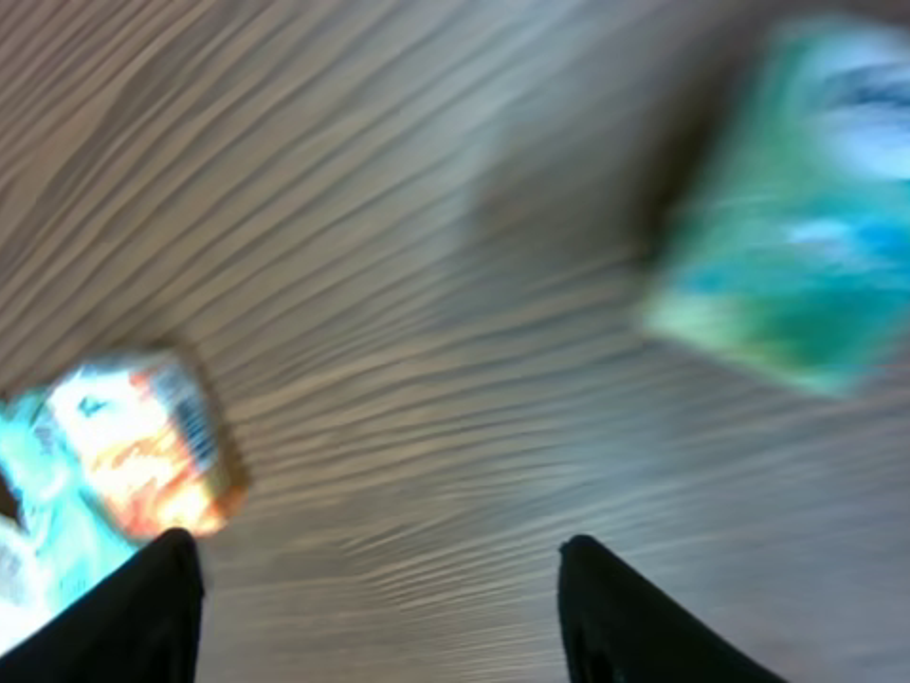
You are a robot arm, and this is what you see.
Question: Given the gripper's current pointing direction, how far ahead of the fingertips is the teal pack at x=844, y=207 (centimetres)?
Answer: Close to 5.7 cm.

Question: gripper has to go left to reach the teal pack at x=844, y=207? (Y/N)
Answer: N

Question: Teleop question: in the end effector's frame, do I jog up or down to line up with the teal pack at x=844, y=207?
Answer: It's up.

